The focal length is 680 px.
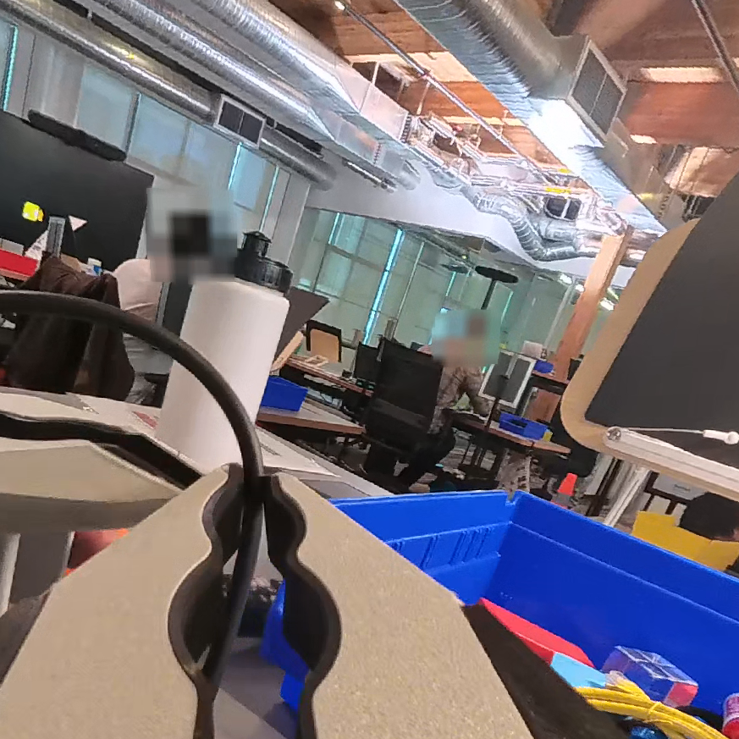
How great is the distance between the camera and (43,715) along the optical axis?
65mm

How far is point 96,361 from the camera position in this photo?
2.289 meters

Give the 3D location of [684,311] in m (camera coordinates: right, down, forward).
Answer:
(0.278, -0.033, 0.715)

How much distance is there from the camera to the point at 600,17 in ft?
17.627

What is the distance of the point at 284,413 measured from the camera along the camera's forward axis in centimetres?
274.4

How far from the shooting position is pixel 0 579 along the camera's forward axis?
0.133 m

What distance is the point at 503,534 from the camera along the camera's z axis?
0.526 meters

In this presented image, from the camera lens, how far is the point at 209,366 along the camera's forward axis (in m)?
0.138

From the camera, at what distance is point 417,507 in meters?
0.397

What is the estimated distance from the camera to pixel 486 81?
4.708 m
